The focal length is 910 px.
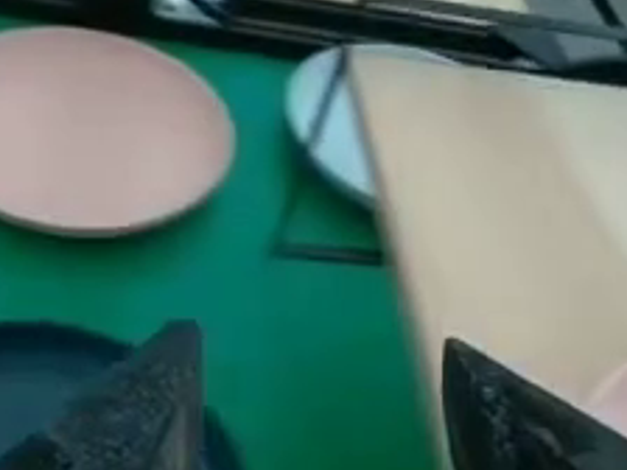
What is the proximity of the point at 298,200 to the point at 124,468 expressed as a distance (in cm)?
48.9

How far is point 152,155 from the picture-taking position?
0.55 metres

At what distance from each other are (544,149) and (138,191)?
0.23 m

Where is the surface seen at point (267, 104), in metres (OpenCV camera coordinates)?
(-0.033, -0.088, 0.613)

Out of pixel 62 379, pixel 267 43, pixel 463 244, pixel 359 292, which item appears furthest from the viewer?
pixel 267 43

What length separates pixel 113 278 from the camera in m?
0.48

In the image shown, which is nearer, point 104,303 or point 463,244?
point 463,244

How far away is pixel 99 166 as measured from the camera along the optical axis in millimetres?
526

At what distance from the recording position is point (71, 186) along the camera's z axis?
1.669ft

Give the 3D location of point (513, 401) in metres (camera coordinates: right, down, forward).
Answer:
(0.018, 0.015, 0.087)

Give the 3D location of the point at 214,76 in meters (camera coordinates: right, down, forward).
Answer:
(-0.070, -0.109, 0.621)

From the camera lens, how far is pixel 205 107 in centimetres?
56.8

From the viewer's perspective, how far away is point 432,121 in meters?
0.41

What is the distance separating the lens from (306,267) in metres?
0.52

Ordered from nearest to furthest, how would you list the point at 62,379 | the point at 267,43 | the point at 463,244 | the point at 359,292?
the point at 463,244, the point at 62,379, the point at 359,292, the point at 267,43

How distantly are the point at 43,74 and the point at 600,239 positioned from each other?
1.163 feet

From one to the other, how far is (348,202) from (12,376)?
23.9cm

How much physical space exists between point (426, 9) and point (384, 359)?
0.35 metres

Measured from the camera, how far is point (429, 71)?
43.7 centimetres

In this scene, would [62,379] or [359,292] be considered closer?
[62,379]

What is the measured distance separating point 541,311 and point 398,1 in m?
0.45

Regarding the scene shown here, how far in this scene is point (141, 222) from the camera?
0.49m

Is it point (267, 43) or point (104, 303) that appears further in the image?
point (267, 43)
